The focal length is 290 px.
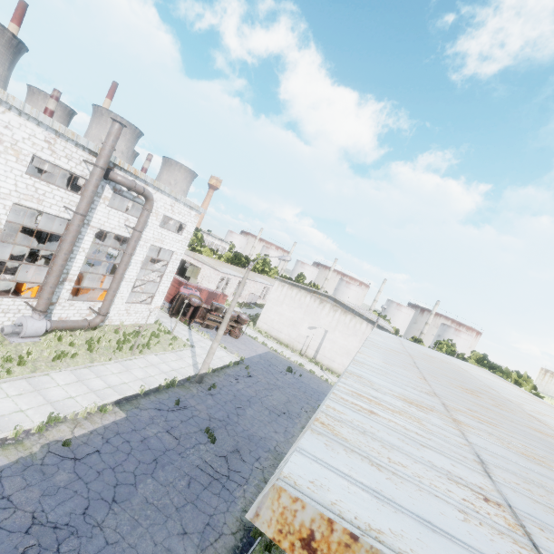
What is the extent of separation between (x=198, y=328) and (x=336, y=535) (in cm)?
2903

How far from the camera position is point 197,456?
13.1 metres

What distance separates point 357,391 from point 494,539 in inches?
85.2

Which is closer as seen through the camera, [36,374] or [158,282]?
[36,374]

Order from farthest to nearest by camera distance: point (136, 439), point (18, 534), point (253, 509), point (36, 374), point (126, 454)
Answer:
point (36, 374), point (136, 439), point (126, 454), point (18, 534), point (253, 509)

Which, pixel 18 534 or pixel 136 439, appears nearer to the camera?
pixel 18 534

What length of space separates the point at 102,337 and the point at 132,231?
730cm

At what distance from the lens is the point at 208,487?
465 inches

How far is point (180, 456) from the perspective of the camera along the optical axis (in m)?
12.7

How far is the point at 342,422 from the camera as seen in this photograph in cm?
277

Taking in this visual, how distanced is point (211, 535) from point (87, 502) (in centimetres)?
425

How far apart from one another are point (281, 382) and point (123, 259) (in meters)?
16.7

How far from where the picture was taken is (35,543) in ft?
24.8

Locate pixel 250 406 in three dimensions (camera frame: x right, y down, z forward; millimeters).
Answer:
(-1795, 8867, 19622)

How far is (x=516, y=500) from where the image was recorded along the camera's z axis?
96.3 inches

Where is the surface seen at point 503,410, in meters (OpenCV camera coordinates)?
(5.05, 2.98, 6.47)

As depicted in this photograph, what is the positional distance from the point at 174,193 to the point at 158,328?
1156 cm

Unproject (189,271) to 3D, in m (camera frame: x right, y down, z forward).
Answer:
(-13.80, -0.76, 45.37)

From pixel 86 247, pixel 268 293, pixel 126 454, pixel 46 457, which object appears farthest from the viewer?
pixel 268 293

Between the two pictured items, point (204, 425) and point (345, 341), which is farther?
point (345, 341)

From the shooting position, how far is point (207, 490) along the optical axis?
38.0 ft

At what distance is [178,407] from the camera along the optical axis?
16.0 metres

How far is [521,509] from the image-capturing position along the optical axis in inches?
92.2
